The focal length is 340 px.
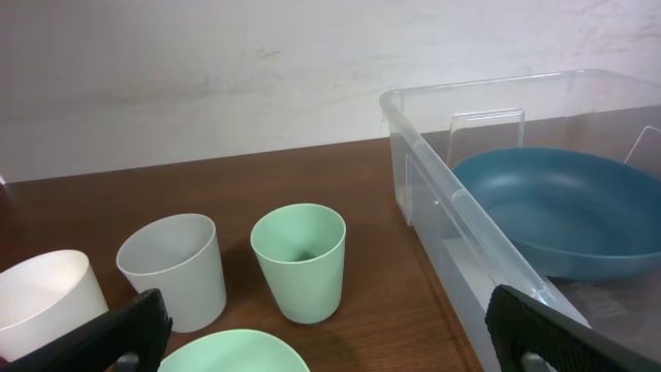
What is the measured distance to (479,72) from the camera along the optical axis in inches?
23.55

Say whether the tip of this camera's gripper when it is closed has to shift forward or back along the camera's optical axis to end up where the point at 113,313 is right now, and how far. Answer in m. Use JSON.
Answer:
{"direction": "back", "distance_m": 0.020}

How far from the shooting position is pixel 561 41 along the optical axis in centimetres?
58.6

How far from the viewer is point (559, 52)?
59.4cm

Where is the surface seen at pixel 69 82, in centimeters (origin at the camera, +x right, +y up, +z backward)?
(-42.9, 17.2, -54.2)

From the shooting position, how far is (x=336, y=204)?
1.485 ft

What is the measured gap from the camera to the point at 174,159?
62.2cm

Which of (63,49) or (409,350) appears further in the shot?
(63,49)

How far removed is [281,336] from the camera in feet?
0.932

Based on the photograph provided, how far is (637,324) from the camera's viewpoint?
262 mm

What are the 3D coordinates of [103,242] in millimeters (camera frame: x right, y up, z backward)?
(-293, -71, -426)

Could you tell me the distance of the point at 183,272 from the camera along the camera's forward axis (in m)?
0.250

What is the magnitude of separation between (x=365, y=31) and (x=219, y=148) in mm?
328

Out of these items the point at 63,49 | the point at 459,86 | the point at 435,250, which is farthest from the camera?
the point at 63,49

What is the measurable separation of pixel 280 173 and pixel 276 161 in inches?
1.91

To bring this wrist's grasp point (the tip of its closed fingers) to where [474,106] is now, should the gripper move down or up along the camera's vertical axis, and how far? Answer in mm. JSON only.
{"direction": "up", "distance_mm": 135}

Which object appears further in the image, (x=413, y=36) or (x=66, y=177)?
(x=66, y=177)

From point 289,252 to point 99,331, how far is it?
0.252 metres

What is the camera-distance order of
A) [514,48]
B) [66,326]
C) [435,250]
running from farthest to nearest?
[514,48], [435,250], [66,326]

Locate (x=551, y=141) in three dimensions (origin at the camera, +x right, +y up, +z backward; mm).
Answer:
(294, 62, -446)

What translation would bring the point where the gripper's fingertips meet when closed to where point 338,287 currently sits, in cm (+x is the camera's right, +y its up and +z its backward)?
(0.6, -5.2, -18.9)

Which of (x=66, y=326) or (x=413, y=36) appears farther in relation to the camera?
(x=413, y=36)

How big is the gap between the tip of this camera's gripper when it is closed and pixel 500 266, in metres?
0.100

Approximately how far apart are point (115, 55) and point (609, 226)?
0.706 metres

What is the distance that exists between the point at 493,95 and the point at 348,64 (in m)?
0.248

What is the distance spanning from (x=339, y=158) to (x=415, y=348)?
0.361m

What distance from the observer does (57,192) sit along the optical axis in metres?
0.563
